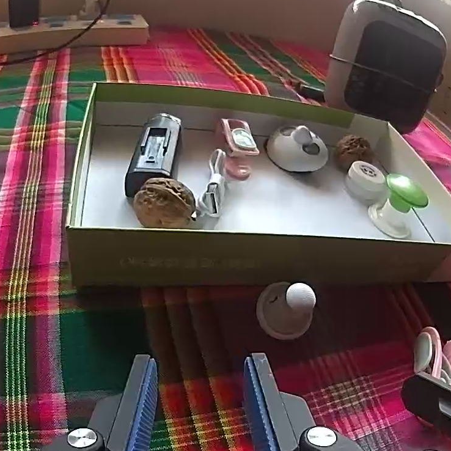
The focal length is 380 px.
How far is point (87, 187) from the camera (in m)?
0.203
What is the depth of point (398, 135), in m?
0.263
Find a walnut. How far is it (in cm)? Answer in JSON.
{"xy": [163, 203], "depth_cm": 17.4}
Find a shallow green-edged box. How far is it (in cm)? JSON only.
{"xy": [340, 247], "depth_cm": 16.3}
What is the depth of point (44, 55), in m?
0.347
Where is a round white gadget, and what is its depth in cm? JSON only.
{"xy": [285, 307], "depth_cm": 14.9}
